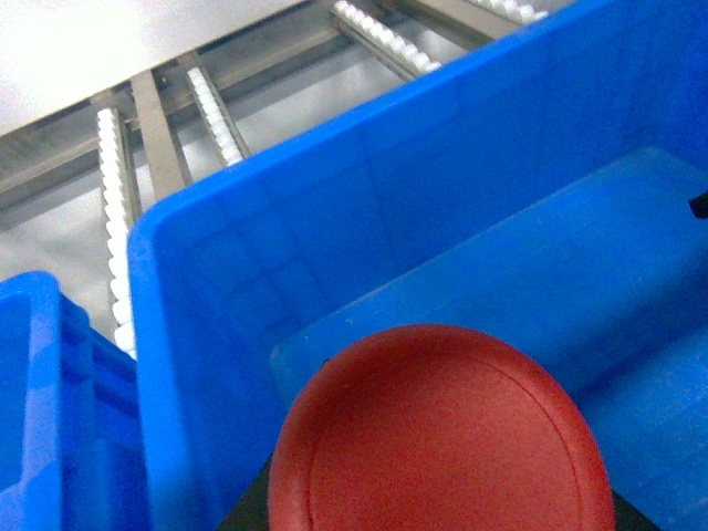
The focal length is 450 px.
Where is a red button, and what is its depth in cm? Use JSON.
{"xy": [441, 437], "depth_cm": 6.3}
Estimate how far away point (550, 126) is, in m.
0.33
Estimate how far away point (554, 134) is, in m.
0.34
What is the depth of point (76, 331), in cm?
22.9
